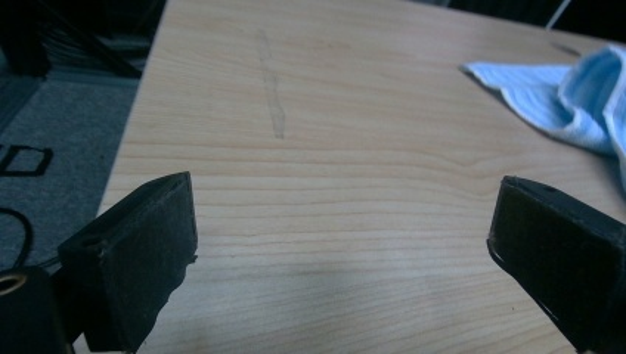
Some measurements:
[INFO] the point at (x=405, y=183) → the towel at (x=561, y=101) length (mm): 217
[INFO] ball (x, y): not in this picture
